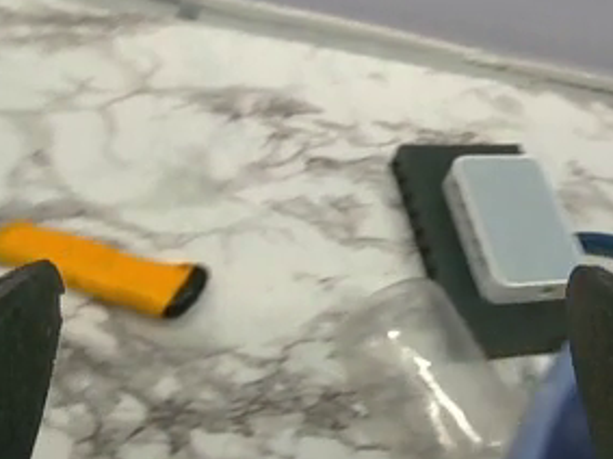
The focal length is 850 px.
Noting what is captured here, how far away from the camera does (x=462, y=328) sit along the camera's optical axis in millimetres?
526

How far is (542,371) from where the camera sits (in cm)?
54.6

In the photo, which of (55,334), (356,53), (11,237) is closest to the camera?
(55,334)

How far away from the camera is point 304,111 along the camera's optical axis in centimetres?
63.1

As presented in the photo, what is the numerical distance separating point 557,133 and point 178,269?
0.351 metres

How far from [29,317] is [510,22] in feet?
2.105

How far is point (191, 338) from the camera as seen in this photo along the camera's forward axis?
50.6 cm

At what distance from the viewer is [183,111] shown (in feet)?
1.979

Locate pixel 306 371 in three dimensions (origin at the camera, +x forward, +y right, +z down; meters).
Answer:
(0.511, 0.000, 0.083)

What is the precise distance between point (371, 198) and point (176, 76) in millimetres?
168

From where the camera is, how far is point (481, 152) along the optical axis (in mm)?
608

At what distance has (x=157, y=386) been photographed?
1.590ft

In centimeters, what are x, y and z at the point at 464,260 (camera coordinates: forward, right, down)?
(55.0, 10.3, 2.0)

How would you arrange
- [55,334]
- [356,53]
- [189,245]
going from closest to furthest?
[55,334] → [189,245] → [356,53]

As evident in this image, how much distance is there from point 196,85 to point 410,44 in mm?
197

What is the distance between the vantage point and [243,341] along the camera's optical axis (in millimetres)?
513

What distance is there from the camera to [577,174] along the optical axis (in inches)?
26.09

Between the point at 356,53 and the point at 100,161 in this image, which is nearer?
the point at 100,161

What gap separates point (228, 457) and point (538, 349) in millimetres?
203

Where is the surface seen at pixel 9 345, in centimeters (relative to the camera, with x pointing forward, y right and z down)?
(13.1, -4.4, 1.7)

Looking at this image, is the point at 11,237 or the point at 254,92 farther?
the point at 254,92

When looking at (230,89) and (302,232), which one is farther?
(230,89)

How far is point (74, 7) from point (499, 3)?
0.342 meters
